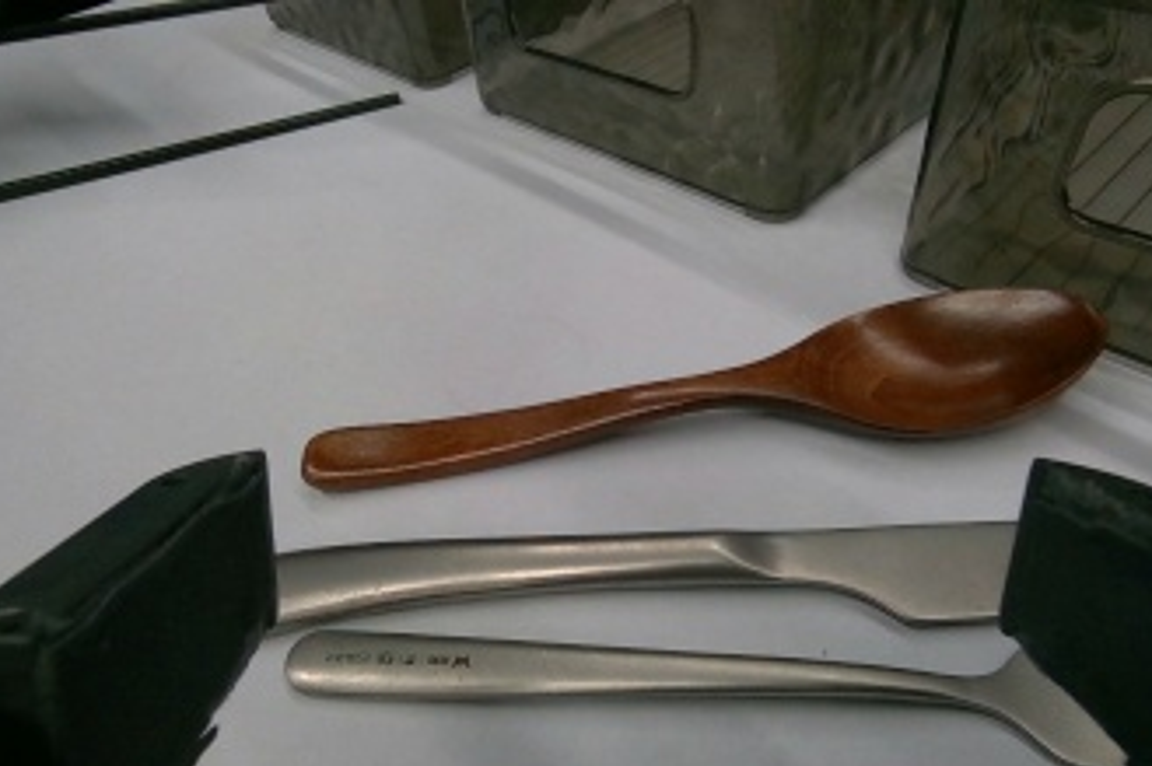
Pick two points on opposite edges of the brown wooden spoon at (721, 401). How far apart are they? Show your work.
Actual size ≈ 18.0 cm
Opposite edges: (303, 471), (1104, 338)
Size in the image = √((1104 - 303)² + (471 - 338)²) = 812 px
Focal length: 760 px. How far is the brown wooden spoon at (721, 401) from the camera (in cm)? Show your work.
Distance = focal length · actual size / size in the image = 760 · 18.0 / 812 = 16.8 cm
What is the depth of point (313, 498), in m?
0.181
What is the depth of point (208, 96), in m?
0.358
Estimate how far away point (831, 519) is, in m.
0.158
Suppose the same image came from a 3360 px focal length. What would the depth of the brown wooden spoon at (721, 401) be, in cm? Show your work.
Distance = focal length · actual size / size in the image = 3360 · 18.0 / 812 = 74.5 cm
